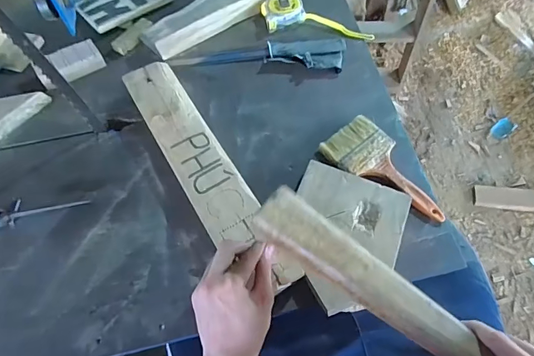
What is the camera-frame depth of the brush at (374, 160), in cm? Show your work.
Edge pixels: (318, 146), (445, 218)
True size across the view ~ 20.3 cm
Apparent size = sqrt((445 - 318)**2 + (218 - 146)**2) = 146 px
Focal length ~ 410 px
Depth = focal length * true size / apparent size = 410 * 20.3 / 146 = 57.0 cm
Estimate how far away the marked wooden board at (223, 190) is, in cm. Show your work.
Edge pixels: (139, 68), (279, 291)
True size across the view ~ 35.0 cm
Apparent size = sqrt((279 - 139)**2 + (291 - 68)**2) = 263 px
Depth = focal length * true size / apparent size = 410 * 35.0 / 263 = 54.6 cm
